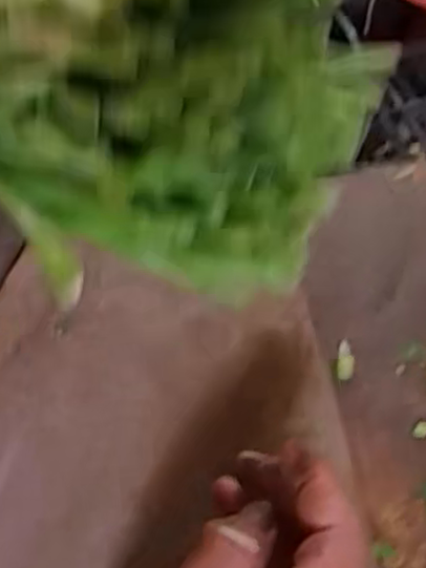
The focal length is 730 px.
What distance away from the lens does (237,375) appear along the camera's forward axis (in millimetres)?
326

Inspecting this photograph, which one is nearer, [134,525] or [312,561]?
[312,561]

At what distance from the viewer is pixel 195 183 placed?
7.06 inches

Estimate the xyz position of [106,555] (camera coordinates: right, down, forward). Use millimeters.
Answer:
(-41, 103, 283)

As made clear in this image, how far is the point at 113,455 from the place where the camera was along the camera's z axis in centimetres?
29.4

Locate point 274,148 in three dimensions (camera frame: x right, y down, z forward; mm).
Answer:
(16, -36, 190)

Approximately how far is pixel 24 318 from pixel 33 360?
0.020m

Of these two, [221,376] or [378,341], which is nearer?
[221,376]

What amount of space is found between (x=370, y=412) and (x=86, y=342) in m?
0.202

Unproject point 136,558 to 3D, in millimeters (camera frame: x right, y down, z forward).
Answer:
(-30, 106, 289)

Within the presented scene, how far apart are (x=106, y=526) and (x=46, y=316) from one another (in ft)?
0.290

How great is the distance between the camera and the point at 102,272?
32.7cm

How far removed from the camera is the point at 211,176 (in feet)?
0.594

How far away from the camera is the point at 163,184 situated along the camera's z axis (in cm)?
17.5

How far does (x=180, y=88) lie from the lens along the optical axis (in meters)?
0.169

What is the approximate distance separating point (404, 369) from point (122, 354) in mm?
210

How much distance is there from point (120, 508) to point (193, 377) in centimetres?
6.1

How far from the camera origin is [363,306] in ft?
1.540

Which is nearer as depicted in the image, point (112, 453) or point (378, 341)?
point (112, 453)

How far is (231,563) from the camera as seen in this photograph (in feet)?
0.770

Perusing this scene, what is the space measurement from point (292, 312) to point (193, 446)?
0.090 m

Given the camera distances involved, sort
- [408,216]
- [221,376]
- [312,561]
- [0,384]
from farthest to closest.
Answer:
[408,216], [221,376], [0,384], [312,561]

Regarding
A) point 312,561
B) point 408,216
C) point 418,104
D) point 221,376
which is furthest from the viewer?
point 418,104
